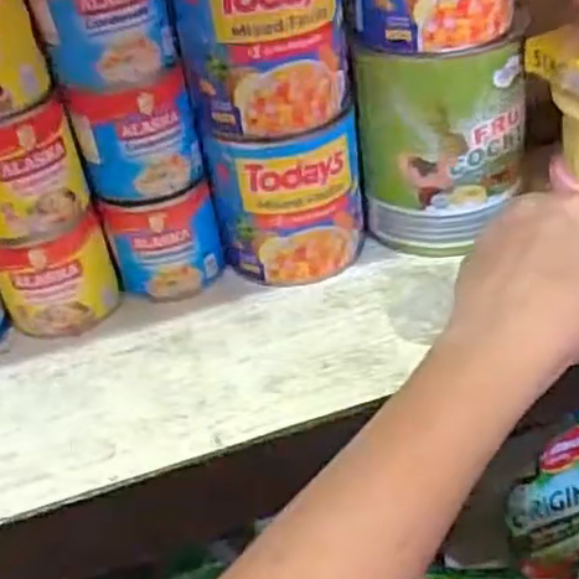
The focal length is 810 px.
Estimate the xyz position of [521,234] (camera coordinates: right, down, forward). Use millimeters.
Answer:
(101, -24, 350)

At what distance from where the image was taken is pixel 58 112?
410mm

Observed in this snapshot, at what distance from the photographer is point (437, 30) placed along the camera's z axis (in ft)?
1.301

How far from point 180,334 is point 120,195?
0.080 m

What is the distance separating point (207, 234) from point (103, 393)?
11.0cm

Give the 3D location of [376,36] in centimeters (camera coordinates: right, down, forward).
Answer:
(4.4, -12.6, 41.1)

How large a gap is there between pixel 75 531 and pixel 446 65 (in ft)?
0.923

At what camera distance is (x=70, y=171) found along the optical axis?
421 mm

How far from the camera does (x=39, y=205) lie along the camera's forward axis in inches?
16.30

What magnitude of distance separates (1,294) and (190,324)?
104mm

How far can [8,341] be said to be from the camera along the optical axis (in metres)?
0.459

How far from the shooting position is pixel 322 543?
0.258 m

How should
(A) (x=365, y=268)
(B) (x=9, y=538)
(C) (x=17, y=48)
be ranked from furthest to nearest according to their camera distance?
(A) (x=365, y=268) > (C) (x=17, y=48) > (B) (x=9, y=538)

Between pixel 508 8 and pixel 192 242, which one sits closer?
pixel 508 8

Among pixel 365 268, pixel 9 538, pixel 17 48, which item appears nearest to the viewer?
pixel 9 538

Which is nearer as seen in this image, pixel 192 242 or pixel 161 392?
pixel 161 392

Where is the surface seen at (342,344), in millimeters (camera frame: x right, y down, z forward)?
(28, 28, 417)

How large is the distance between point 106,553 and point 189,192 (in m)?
0.194

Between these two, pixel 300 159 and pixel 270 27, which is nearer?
pixel 270 27

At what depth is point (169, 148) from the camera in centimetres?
42.6

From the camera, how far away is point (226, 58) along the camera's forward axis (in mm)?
395

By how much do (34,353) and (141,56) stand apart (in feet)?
0.559

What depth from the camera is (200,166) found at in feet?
1.468
